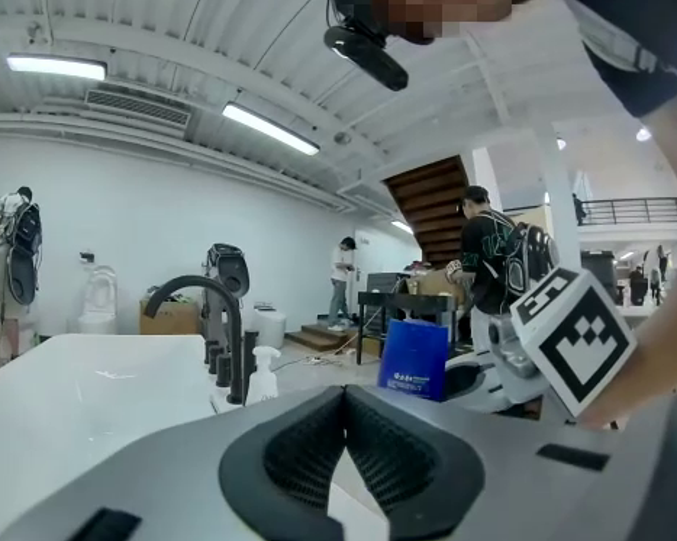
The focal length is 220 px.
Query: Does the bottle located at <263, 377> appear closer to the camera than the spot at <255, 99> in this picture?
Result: yep
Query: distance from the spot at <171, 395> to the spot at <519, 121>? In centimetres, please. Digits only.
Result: 316.3
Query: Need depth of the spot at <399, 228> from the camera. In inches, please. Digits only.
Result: 215.4
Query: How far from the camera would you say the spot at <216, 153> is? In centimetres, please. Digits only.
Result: 236.5
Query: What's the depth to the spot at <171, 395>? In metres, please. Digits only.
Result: 0.438
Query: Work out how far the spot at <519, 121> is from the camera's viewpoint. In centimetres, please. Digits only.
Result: 159.0
